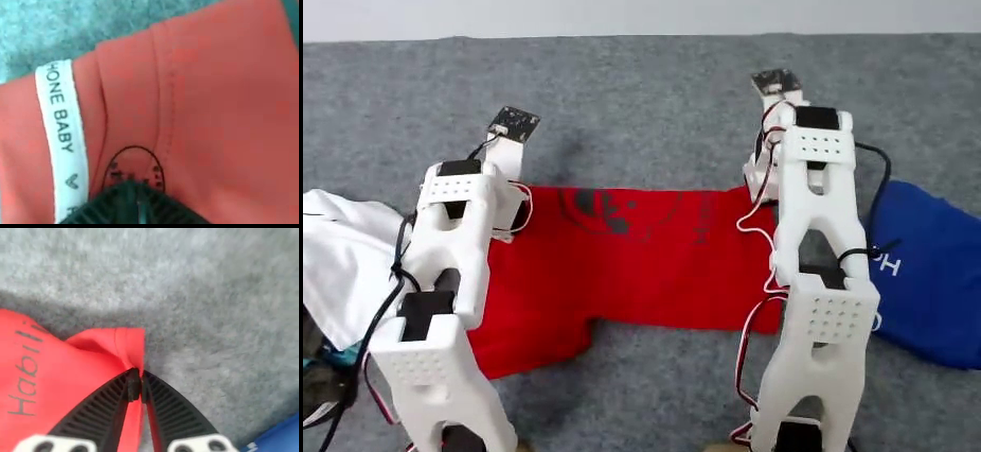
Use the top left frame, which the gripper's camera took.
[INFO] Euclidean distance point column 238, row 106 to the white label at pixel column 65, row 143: 5 cm.
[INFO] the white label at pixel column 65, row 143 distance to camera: 11 cm.
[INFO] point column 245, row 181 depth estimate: 11 cm.
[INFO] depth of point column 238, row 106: 11 cm.
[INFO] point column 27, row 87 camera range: 11 cm.
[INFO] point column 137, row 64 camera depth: 11 cm.
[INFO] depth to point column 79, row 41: 12 cm.
